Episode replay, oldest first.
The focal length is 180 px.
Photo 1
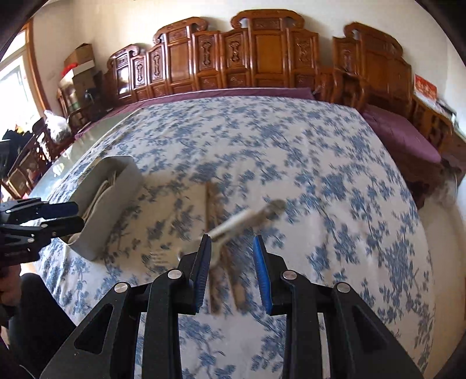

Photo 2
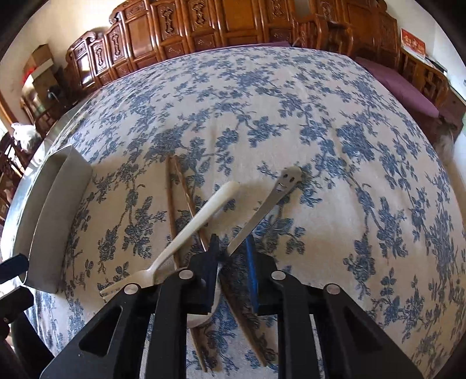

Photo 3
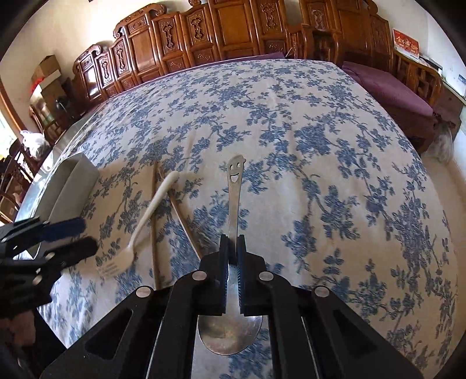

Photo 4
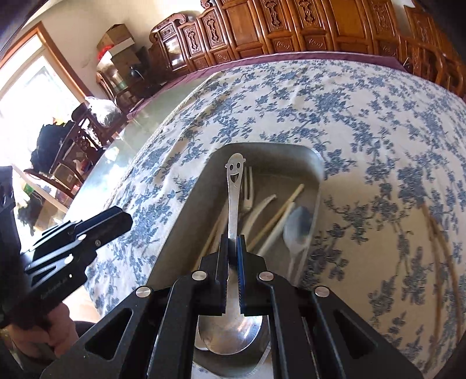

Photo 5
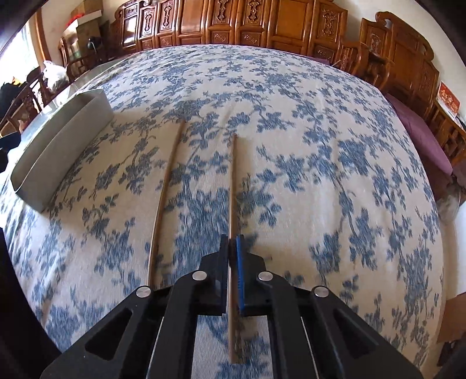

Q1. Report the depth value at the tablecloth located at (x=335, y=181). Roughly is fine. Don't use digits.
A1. Sixteen centimetres

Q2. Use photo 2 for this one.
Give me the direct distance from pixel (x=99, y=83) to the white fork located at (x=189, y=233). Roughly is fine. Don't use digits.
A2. One hundred eighty centimetres

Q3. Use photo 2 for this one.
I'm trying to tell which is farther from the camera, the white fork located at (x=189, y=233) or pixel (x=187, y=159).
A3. Pixel (x=187, y=159)

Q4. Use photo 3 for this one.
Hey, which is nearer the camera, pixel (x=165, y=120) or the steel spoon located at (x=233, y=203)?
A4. The steel spoon located at (x=233, y=203)

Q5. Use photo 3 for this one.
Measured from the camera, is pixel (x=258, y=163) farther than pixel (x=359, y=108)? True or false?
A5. False

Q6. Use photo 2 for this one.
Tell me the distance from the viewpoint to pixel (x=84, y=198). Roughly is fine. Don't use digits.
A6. Nineteen centimetres

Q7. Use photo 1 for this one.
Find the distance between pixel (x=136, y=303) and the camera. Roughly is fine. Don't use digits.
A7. Six centimetres

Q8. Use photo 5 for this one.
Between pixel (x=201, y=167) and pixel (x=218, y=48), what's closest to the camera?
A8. Pixel (x=201, y=167)

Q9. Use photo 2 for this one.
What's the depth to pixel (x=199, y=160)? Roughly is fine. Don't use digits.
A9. Eighteen centimetres

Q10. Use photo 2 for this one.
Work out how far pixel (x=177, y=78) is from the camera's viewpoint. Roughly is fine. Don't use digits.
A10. Thirty-three centimetres

